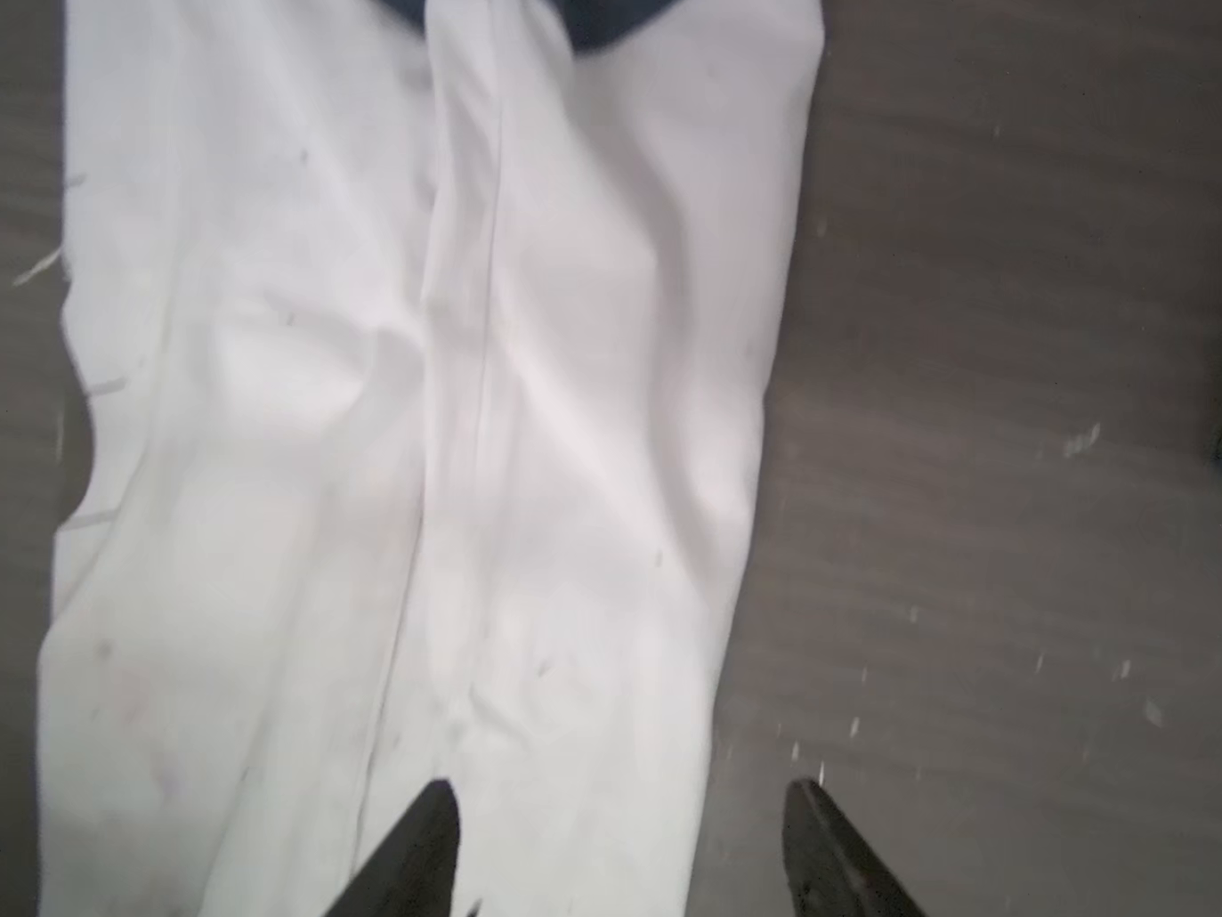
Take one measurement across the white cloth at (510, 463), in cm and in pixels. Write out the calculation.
True span ≈ 22.4 cm
Opposite edges: (95, 447), (756, 473)
Apparent span = sqrt((756 - 95)^2 + (473 - 447)^2) = 662 px
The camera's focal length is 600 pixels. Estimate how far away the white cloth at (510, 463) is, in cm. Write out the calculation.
Distance = focal length * true span / apparent span = 600 * 22.4 / 662 = 20.3 cm
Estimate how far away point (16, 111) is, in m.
0.192
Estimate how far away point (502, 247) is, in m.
0.185
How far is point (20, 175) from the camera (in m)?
0.195
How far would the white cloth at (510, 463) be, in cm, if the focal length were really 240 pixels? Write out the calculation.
Distance = focal length * true span / apparent span = 240 * 22.4 / 662 = 8.1 cm
